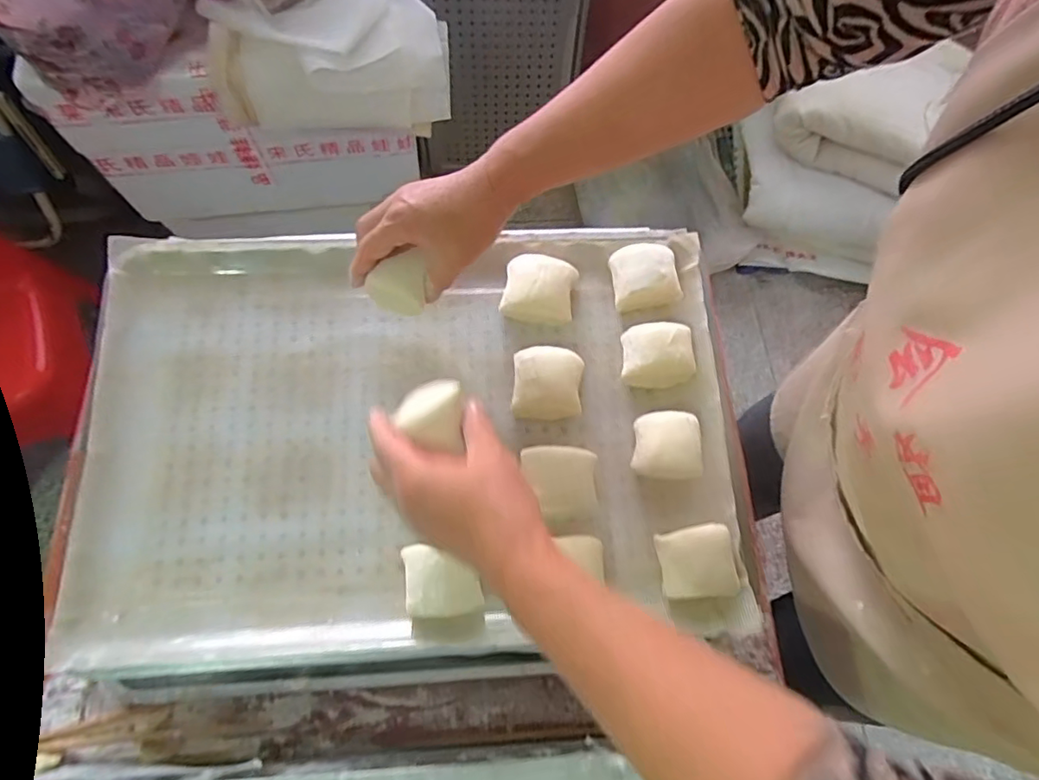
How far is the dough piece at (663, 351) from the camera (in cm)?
54.0
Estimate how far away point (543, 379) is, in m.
0.514
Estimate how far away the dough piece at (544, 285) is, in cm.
55.5
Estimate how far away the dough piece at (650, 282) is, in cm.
56.1
